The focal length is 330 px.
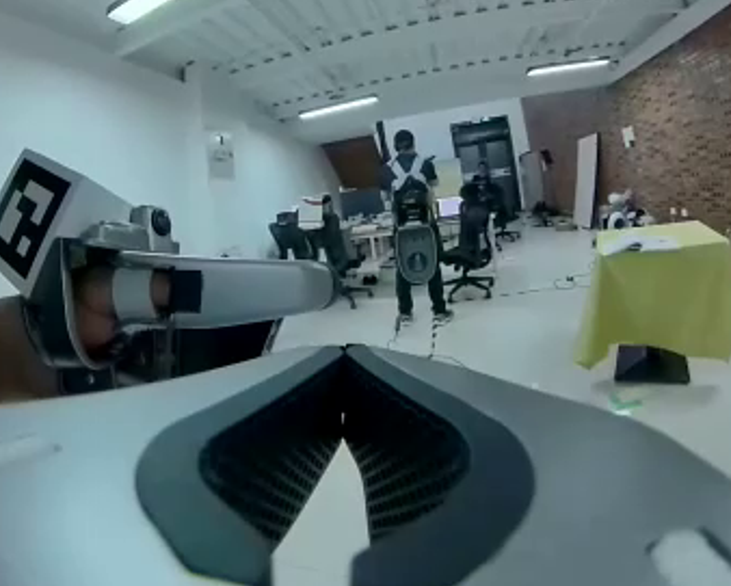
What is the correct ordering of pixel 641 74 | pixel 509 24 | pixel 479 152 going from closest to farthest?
pixel 509 24, pixel 641 74, pixel 479 152

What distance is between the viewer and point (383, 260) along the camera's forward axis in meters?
4.694

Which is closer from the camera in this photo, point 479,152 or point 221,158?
point 221,158

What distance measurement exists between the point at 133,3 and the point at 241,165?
2492 millimetres

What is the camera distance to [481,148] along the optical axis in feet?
20.653

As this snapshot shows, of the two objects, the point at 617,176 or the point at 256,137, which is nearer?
the point at 256,137

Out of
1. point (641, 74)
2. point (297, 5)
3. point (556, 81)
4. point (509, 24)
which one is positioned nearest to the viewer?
point (297, 5)

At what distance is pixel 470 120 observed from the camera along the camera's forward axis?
19.799ft

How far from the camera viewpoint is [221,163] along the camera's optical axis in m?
3.239

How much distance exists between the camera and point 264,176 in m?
4.183

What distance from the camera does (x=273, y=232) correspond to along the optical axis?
13.618ft

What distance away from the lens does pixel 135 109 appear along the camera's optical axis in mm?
2284

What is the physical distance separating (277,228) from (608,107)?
18.858 ft

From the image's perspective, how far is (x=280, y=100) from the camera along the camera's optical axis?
4.275 metres

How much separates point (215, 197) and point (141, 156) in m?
0.896

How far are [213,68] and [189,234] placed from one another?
1.983 m

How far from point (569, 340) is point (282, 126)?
15.472ft

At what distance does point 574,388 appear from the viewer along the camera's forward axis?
67.05 inches

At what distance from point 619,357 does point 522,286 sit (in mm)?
1746

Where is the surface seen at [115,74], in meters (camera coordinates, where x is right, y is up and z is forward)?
(-2.269, 1.788, 1.998)

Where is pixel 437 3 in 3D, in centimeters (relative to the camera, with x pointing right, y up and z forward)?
(74.4, 263.9, 223.4)

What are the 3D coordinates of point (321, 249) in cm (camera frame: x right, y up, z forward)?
(-48.0, 45.6, 351.8)

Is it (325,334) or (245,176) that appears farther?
(245,176)
